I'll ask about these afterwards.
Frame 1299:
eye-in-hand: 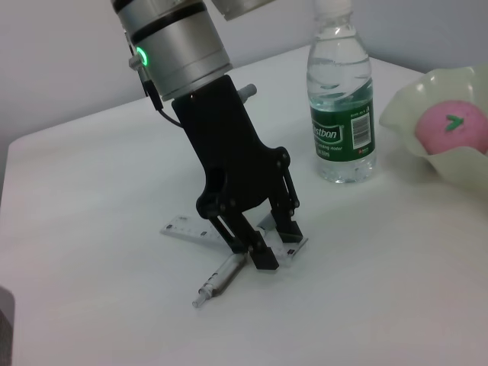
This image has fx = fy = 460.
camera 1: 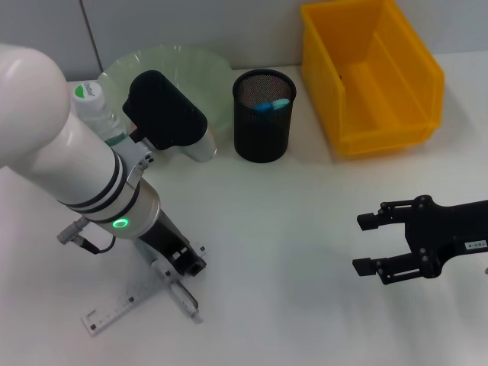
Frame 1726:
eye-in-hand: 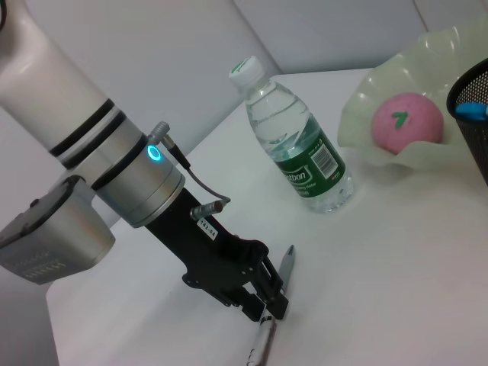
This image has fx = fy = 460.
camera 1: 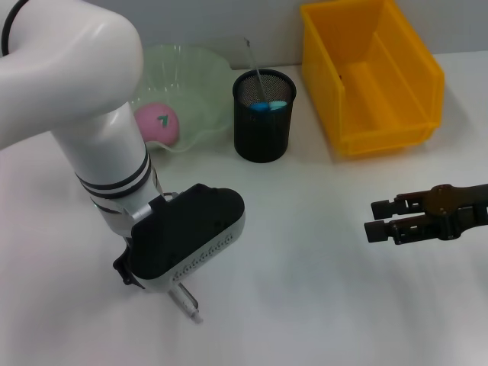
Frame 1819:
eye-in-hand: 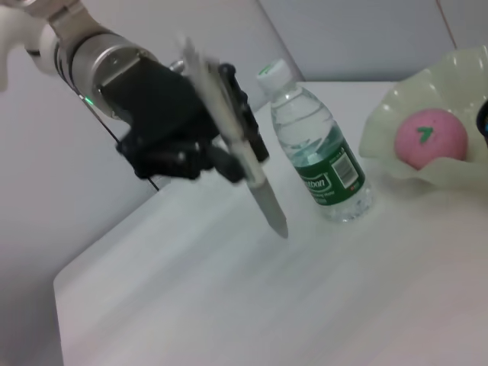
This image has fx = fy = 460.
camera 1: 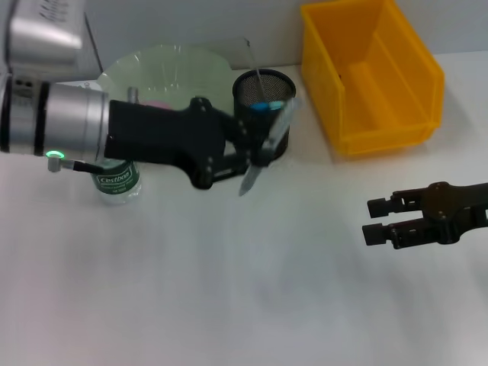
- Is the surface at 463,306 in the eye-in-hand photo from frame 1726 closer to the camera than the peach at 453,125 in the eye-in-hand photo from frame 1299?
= Yes.
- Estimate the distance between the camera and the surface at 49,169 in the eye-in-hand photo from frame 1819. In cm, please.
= 80
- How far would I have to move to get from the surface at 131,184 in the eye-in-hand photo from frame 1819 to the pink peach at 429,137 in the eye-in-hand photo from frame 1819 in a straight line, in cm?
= 59
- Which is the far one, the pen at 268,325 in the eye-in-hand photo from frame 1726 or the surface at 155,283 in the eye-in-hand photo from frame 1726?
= surface at 155,283 in the eye-in-hand photo from frame 1726
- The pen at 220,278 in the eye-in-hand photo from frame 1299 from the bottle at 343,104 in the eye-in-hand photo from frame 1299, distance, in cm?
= 19
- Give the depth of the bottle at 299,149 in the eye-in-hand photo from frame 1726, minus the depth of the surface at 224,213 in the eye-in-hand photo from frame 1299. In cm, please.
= 11
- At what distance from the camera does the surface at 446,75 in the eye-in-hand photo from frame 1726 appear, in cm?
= 52
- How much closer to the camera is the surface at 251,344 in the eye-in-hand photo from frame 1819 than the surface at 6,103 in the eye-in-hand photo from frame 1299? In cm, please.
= 33
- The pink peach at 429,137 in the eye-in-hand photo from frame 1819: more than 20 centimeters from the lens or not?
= Yes.
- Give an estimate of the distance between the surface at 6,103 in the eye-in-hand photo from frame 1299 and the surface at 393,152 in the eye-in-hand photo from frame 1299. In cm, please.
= 61
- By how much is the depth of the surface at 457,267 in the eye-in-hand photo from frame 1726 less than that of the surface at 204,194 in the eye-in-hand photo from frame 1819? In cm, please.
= 40
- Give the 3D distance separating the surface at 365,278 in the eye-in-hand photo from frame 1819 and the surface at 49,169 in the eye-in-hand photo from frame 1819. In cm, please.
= 60
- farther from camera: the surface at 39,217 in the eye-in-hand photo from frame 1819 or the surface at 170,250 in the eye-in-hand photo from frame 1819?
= surface at 39,217 in the eye-in-hand photo from frame 1819
